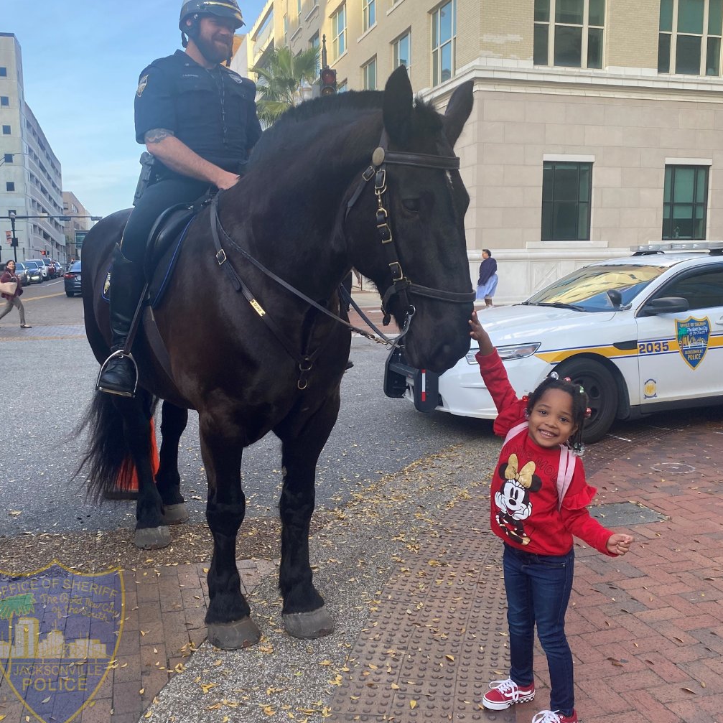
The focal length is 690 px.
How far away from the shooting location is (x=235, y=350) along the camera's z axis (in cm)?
303

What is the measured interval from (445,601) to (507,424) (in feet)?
4.34

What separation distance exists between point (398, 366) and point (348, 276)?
2986mm

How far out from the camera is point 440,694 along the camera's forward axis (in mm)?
2856

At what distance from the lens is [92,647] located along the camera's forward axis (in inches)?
124

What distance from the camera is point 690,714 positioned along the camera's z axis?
106 inches

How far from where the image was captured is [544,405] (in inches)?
98.2

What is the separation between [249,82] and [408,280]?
80.9 inches

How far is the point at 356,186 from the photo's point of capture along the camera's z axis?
2690mm

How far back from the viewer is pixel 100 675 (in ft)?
9.69

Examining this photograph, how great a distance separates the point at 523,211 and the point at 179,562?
21.2 m

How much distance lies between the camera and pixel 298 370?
3.05 meters

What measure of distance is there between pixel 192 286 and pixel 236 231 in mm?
345

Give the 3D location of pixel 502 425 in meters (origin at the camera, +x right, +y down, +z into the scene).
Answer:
(0.57, 0.26, 2.77)

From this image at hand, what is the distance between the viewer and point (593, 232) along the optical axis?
23973mm

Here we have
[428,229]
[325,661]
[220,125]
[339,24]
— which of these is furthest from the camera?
[339,24]

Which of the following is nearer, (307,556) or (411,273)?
(411,273)

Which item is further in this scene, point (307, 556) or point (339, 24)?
point (339, 24)

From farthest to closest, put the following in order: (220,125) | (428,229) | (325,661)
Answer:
(220,125) > (325,661) > (428,229)

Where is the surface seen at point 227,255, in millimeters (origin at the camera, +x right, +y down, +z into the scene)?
(-613, -482, 3117)

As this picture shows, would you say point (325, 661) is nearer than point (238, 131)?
Yes

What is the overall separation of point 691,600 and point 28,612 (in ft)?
11.1

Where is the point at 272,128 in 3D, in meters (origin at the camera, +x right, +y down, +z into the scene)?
(-0.41, -1.08, 3.17)
